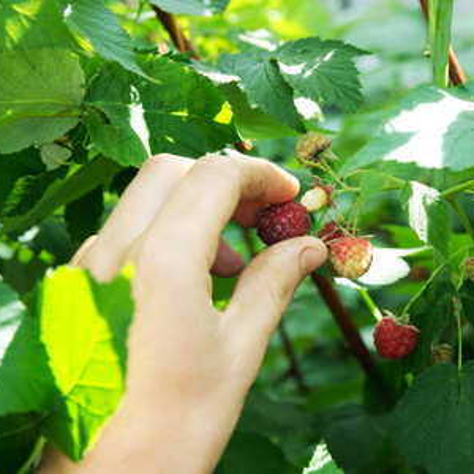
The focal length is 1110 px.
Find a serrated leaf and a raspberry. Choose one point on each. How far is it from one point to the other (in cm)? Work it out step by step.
Serrated leaf: at (471, 130), depth ≈ 36.4 cm
Raspberry: at (283, 221), depth ≈ 41.7 cm
Difference across the image ≈ 6.9 cm
Depth difference = 41.7 - 36.4 = 5.3 cm
Straight-line distance = √(difference across the image² + depth difference²) = √(6.9² + 5.3²) = 8.7 cm
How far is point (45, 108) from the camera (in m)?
0.44
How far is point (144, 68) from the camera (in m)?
0.44
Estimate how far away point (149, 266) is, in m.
0.35
